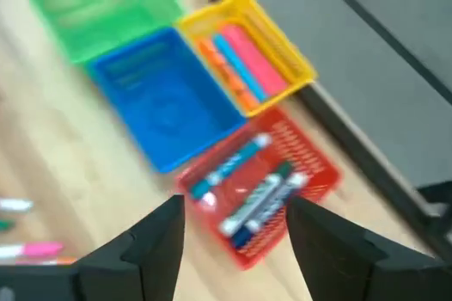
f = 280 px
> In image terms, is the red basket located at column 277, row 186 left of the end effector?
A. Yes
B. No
B
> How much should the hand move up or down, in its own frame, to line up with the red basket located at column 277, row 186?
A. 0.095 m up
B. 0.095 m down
B
